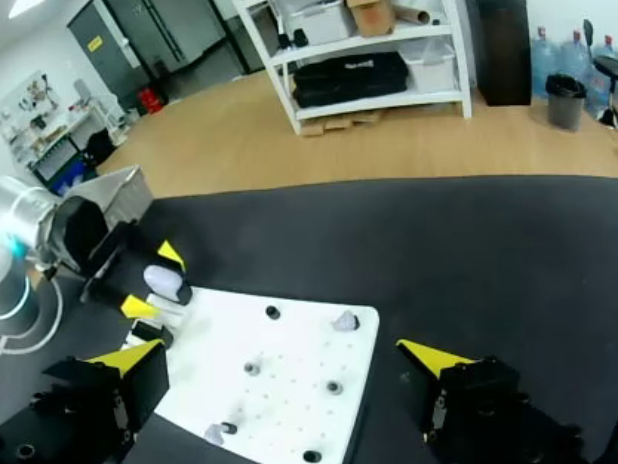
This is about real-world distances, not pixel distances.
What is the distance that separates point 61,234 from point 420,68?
1.83 metres

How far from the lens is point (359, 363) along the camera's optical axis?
0.24 meters

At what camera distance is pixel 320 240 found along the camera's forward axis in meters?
0.36

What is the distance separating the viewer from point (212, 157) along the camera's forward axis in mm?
2308

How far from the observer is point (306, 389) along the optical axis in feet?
0.80

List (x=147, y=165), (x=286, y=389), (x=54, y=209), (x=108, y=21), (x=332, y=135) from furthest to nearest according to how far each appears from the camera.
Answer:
1. (x=108, y=21)
2. (x=147, y=165)
3. (x=332, y=135)
4. (x=54, y=209)
5. (x=286, y=389)

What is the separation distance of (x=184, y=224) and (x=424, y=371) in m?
0.47

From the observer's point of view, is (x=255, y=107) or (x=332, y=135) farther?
(x=255, y=107)

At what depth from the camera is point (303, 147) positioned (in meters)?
1.96

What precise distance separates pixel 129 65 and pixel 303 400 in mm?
5019

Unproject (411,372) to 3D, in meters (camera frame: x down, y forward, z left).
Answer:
(0.045, 0.091, -0.034)

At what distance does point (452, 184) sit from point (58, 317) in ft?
2.24

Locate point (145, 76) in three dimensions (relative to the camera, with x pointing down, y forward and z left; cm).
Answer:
(-233.1, 377.9, 237.1)

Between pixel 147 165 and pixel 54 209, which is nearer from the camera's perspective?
pixel 54 209

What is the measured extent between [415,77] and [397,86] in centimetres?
15.0

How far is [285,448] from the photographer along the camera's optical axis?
0.21 m

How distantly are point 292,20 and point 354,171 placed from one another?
1.20 metres

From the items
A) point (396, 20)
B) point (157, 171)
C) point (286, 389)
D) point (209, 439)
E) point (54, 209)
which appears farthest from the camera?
point (157, 171)

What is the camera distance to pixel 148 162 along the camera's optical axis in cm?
284.0

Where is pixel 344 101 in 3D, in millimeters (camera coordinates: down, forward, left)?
(-839, 1894, -236)

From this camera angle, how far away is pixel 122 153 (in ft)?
11.51

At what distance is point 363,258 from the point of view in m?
0.33

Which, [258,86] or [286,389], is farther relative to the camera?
[258,86]
